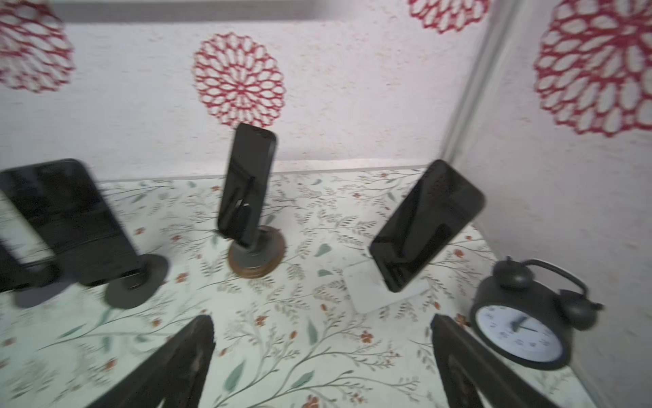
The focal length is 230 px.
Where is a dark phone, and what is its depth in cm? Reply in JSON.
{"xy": [445, 201], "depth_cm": 23.3}
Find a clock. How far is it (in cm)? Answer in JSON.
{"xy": [526, 319], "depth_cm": 23.2}
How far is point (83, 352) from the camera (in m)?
0.276
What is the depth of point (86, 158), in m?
0.506
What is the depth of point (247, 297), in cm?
32.1
